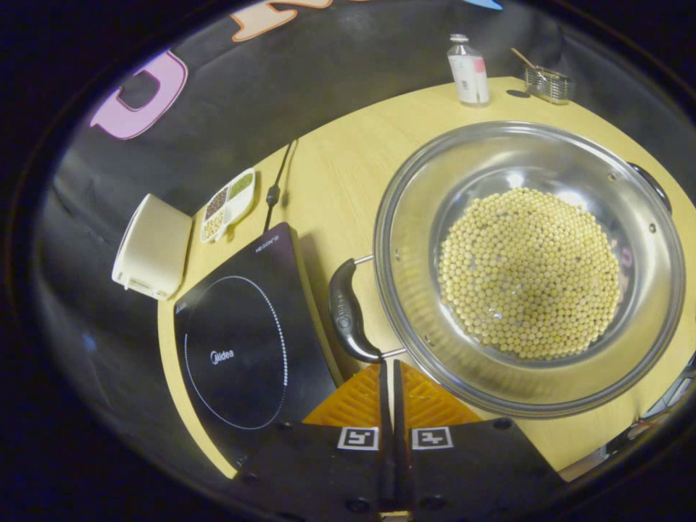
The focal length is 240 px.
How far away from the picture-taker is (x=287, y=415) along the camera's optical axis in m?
0.162

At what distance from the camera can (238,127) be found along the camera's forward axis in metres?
0.376

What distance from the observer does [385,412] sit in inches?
3.22

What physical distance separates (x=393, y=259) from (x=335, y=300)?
0.178 ft

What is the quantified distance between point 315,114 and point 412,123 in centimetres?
22.0

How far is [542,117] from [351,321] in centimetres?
49.5

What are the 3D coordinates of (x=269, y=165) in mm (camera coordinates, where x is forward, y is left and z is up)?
(452, 179, 233)

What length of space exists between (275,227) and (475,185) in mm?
230

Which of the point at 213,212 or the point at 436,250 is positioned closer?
the point at 436,250

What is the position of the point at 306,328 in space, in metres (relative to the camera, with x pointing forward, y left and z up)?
(0.191, 0.037, -0.065)

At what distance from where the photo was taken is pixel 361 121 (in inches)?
15.57

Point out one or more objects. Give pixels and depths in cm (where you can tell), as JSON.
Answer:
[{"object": "wooden table", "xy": [350, 167], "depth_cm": 33.6}, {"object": "black induction cooktop", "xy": [249, 348], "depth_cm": 20.7}, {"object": "wire basket", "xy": [549, 82]}, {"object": "steel pot", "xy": [531, 268], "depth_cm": 16.9}, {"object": "small bottle", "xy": [468, 70]}]

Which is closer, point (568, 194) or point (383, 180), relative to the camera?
point (568, 194)

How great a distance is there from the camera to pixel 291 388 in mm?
172

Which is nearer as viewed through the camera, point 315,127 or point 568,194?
point 568,194

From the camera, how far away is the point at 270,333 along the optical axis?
20.4 cm

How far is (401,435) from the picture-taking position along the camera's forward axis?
2.50 inches

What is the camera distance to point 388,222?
17.5 centimetres
